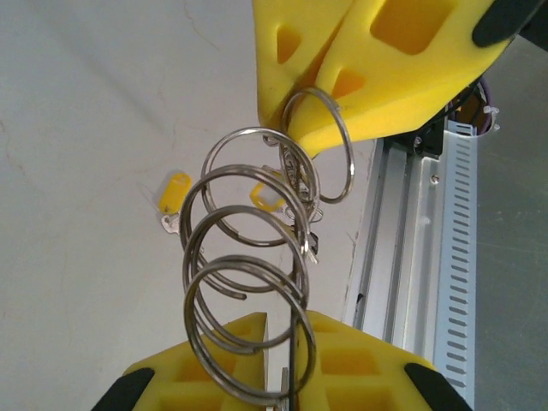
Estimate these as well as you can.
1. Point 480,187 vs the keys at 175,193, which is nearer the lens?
Looking at point 480,187 and the keys at 175,193, the camera sits closer to the keys at 175,193.
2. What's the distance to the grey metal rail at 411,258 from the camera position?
In camera coordinates, the grey metal rail at 411,258 has a depth of 0.35 metres.
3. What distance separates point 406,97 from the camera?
The picture puts point 406,97 at a depth of 0.06 metres.
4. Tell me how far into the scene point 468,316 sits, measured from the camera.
The range from the camera to point 468,316 is 0.33 metres.
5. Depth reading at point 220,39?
The distance from the camera to point 220,39 is 0.45 metres.
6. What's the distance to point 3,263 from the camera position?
Point 3,263 appears at a camera distance of 0.30 metres.
